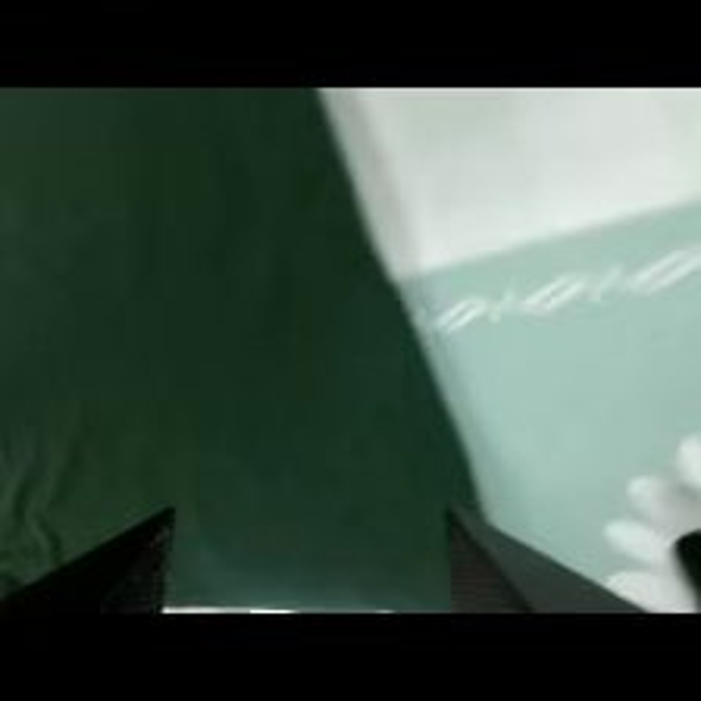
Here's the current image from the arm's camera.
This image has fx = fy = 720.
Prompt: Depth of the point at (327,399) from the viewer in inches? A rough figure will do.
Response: 13 inches

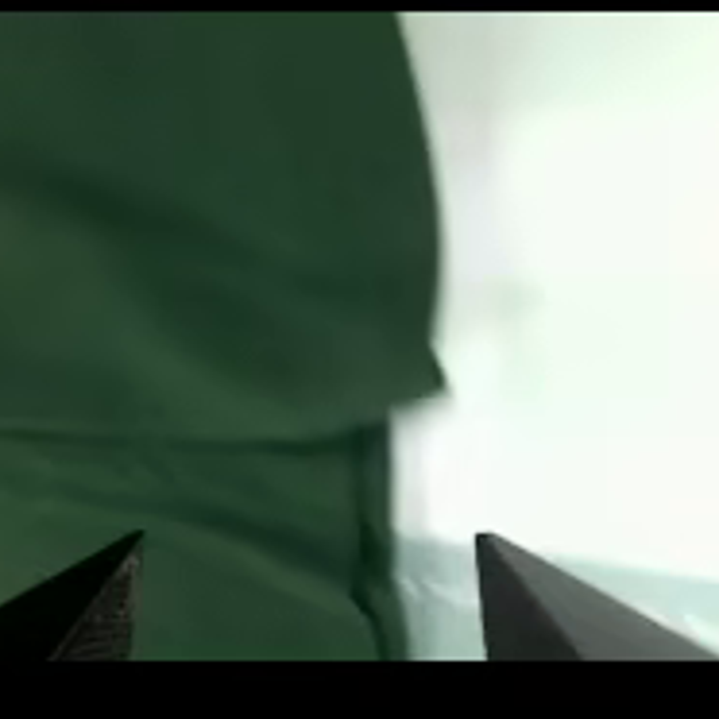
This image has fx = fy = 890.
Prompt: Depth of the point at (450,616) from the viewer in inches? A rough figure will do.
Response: 11 inches

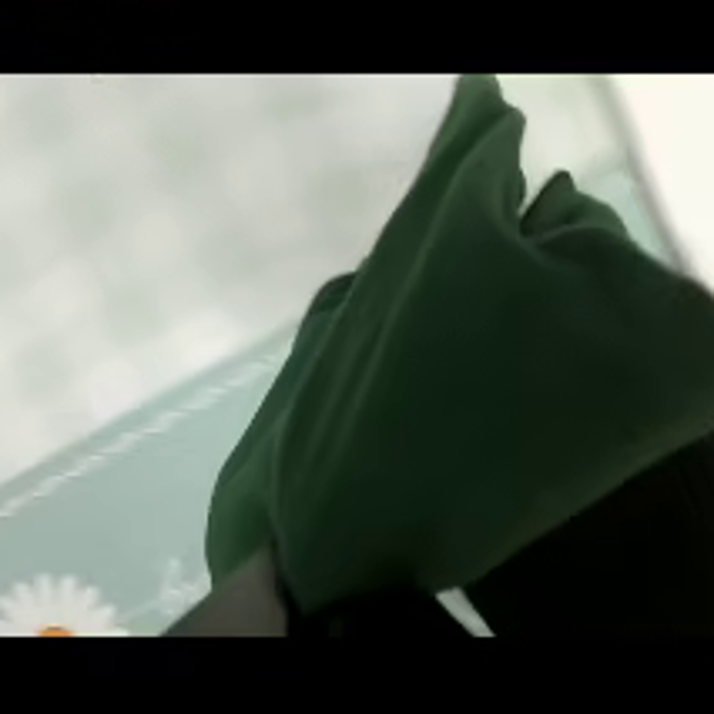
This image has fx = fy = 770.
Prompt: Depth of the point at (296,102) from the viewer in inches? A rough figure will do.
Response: 21 inches

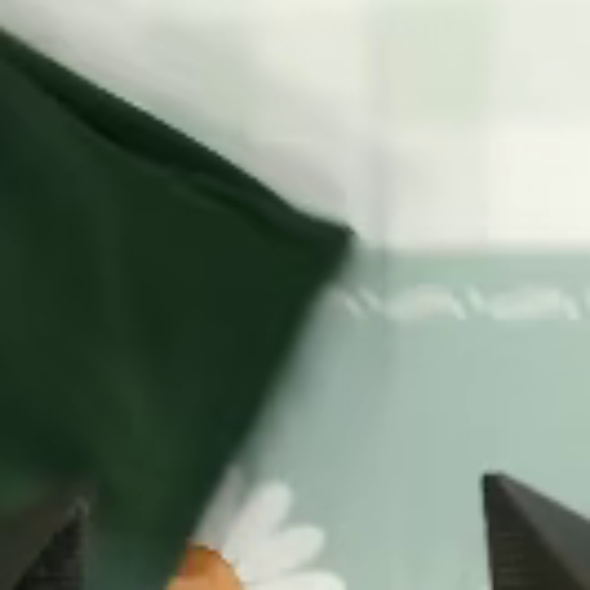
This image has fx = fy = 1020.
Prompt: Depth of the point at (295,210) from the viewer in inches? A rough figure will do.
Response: 14 inches

